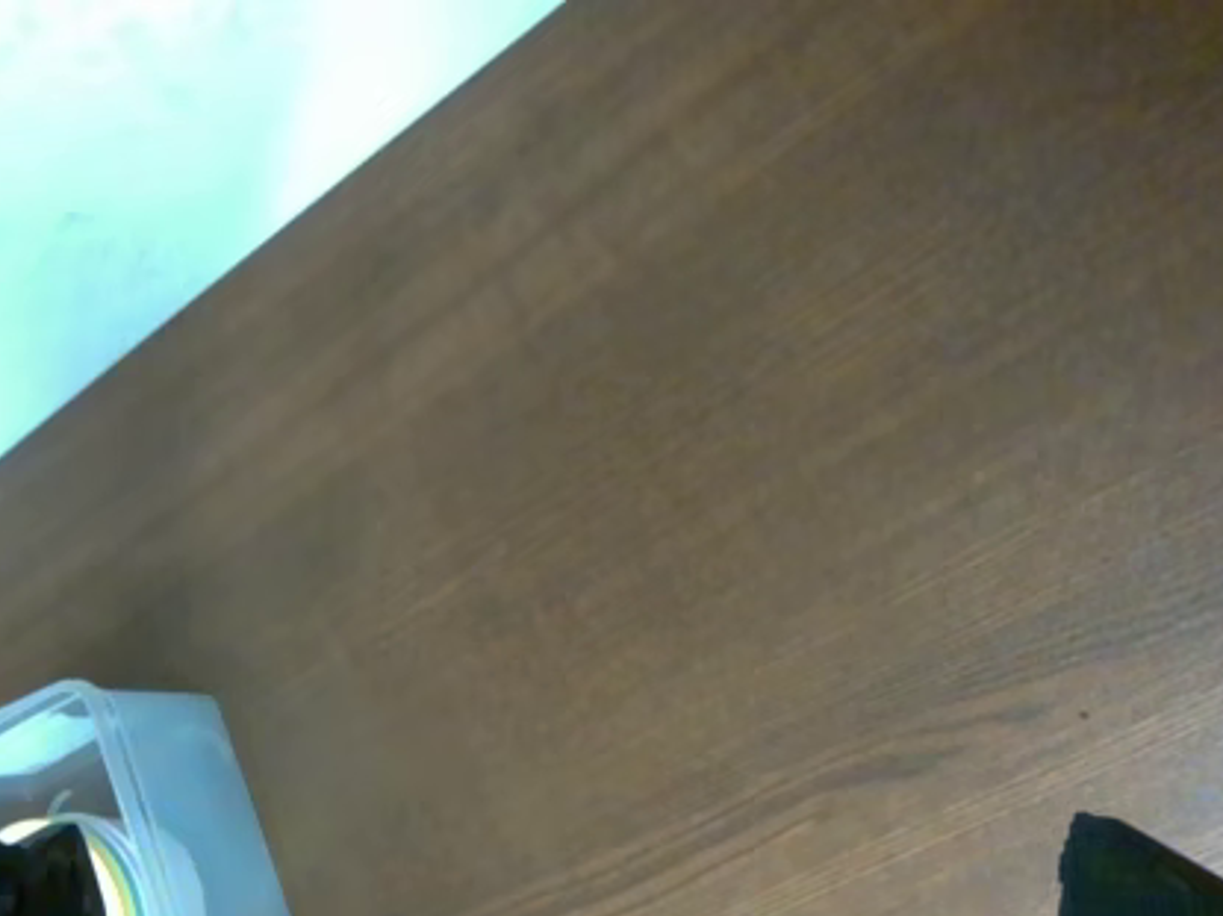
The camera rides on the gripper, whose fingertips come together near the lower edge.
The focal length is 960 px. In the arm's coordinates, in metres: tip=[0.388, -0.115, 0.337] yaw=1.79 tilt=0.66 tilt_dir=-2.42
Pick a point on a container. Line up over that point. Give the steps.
Container: pixel (195, 855)
Spot straight below the gripper: (840, 711)
Error right in the picture ≈ -0.288 m
Error up in the picture ≈ -0.070 m
Picture right, in the arm's axes = (cos(yaw), sin(yaw)) = (cos(1.79), sin(1.79)) = (-0.217, 0.976)
Picture up, in the arm's axes = (-sin(yaw), cos(yaw)) = (-0.976, -0.217)
Move = error right × picture right + error up × picture up = -0.288 × (-0.217, 0.976) + (-0.070) × (-0.976, -0.217) = (0.131, -0.266) m
New position = tip + move = (0.388, -0.115) + (0.131, -0.266) = (0.519, -0.381) m
Distance to move = √(0.131² + (-0.266)²) = 0.297 m
Lined up to begin with (within 0.02 m)? 0.297 ≥ 0.02, so no
